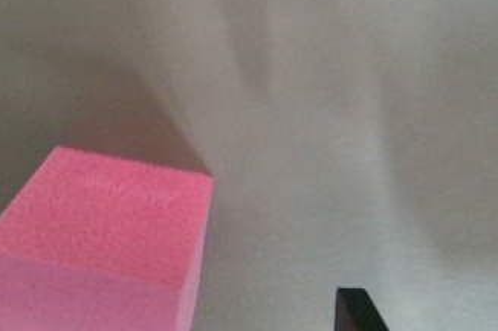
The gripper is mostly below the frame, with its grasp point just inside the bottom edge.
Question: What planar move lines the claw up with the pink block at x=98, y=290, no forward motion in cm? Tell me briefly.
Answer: Correction is 1.7 centimetres left and 0.8 centimetres up.

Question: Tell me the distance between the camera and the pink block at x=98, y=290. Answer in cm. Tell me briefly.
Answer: 16.3 centimetres.

